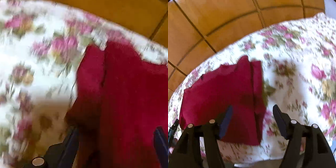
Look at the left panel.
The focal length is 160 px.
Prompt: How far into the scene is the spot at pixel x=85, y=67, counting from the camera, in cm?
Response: About 23.5 centimeters

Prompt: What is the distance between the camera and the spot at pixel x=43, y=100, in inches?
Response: About 7.8 inches

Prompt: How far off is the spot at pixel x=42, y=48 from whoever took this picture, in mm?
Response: About 262 millimeters

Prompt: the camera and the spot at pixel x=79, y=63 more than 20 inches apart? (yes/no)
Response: No

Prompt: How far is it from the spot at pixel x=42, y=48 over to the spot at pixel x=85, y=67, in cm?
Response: About 8.3 centimeters

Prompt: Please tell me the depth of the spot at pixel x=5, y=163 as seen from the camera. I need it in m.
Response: About 0.127 meters

